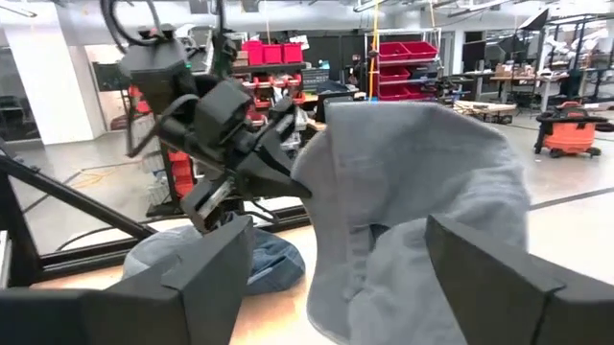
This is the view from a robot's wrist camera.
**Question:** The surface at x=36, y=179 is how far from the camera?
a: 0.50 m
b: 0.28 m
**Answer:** a

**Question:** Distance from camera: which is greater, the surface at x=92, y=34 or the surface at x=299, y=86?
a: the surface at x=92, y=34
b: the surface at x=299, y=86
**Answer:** a

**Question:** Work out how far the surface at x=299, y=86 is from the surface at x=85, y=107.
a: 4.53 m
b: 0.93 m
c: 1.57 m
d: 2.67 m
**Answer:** a

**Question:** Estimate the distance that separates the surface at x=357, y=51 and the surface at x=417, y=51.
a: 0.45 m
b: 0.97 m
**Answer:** b

